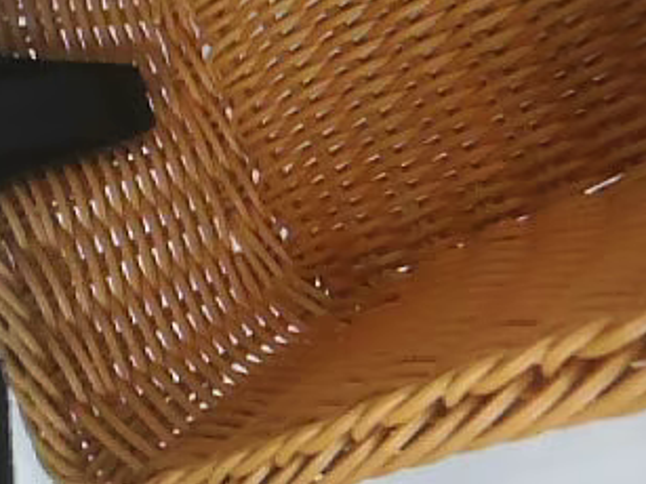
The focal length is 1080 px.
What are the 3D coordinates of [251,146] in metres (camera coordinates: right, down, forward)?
(-0.023, -0.031, 0.348)

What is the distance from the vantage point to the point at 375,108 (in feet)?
1.066

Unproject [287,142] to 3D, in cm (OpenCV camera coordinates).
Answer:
(-1.1, -3.2, 34.6)

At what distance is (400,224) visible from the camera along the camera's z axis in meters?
0.324

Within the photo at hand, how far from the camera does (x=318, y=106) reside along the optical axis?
33.9cm

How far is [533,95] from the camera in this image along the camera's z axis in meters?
0.287

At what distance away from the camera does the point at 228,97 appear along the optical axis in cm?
34.9

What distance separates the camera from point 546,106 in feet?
0.935

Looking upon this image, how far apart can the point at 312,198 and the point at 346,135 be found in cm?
2.4

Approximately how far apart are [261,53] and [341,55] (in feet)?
0.101

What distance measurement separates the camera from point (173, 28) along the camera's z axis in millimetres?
345

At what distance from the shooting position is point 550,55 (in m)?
0.282

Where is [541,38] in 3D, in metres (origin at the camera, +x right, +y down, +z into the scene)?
(0.059, -0.054, 0.283)

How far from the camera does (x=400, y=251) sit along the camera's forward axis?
1.067 feet

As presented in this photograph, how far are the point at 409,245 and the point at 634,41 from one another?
3.70 inches

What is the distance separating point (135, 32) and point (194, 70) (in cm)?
2.2
